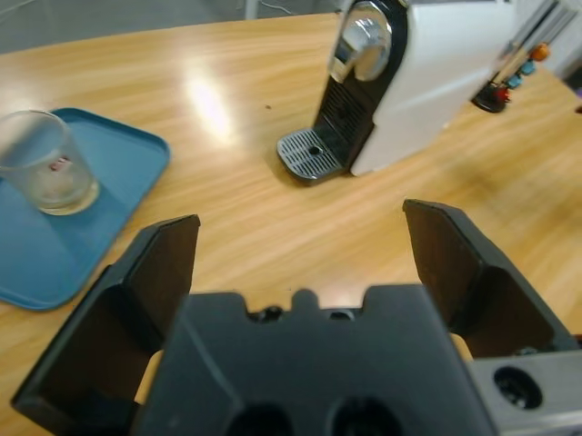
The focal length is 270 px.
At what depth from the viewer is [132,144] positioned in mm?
353

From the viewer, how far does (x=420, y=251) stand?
10.7 centimetres

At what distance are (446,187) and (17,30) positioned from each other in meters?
2.329

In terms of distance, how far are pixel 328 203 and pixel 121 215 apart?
0.846ft

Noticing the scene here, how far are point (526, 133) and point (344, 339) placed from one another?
0.765m

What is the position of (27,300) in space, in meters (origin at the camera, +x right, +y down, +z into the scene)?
(-0.257, 0.062, 0.252)

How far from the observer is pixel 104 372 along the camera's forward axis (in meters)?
0.068

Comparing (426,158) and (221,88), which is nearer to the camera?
(221,88)

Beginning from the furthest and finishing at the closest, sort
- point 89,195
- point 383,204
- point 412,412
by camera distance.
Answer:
1. point 383,204
2. point 89,195
3. point 412,412

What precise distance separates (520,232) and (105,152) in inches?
24.57

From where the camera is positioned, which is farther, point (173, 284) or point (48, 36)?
point (48, 36)

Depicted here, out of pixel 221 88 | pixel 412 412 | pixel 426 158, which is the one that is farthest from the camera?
pixel 426 158

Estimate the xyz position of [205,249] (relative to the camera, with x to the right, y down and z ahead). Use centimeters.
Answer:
(-10.6, 1.6, 31.5)

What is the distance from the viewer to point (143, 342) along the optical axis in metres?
0.085

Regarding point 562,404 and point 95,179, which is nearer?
point 562,404

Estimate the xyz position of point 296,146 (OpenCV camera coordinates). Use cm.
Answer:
(0.0, -12.6, 38.1)

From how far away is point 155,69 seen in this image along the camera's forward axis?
1.404 feet

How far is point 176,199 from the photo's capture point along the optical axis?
1.098 feet

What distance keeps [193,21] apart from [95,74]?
5.906ft

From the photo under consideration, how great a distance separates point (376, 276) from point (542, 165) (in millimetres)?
479

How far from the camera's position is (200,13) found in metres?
1.793

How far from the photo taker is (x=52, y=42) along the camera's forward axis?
1414 millimetres

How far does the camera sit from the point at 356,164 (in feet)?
1.255
